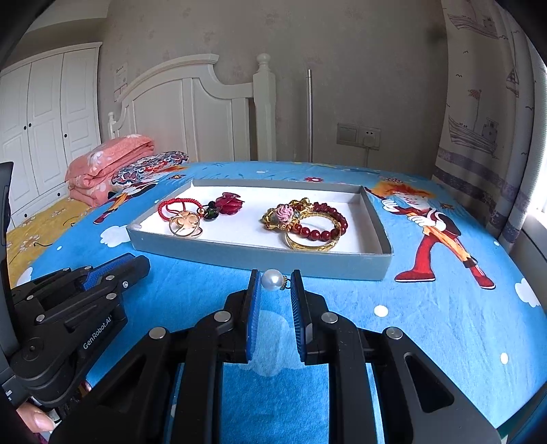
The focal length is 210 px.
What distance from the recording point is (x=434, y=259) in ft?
0.638

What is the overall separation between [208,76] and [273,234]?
95.4 centimetres

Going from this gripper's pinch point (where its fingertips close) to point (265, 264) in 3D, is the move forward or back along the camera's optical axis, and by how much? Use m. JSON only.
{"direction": "forward", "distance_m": 0.060}

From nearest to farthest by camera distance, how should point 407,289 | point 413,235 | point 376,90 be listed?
point 407,289
point 413,235
point 376,90

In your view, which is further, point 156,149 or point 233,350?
point 156,149

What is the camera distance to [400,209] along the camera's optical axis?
304 mm

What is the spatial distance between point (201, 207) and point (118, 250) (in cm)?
13.4

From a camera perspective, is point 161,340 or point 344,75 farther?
point 344,75

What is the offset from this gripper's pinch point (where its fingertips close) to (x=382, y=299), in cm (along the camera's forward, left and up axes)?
(2.9, -9.2, -2.7)

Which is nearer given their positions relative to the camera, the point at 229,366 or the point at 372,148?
the point at 229,366

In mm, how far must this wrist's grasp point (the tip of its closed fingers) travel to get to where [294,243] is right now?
90

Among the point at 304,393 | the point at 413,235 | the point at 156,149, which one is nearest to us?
the point at 304,393

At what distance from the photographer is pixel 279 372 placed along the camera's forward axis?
112 millimetres

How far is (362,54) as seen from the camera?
0.557 metres

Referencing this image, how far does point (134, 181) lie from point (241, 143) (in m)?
0.496

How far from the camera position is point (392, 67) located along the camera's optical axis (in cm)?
53.6

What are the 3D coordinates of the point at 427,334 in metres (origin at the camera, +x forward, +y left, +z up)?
(0.119, -0.122, -0.087)

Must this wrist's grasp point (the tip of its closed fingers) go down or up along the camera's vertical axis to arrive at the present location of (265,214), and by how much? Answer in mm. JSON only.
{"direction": "up", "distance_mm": 51}

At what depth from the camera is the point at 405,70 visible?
516 mm

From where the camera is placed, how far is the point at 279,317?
15.2 cm

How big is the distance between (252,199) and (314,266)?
178 mm

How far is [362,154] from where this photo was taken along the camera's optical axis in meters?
0.758

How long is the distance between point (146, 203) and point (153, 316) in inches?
11.06

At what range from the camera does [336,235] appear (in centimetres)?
22.9

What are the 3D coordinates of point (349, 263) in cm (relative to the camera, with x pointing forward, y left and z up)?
(17.0, -6.3, -3.2)

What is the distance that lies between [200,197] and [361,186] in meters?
0.258

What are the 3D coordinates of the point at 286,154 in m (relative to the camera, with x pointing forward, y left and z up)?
(0.890, -0.051, 0.311)
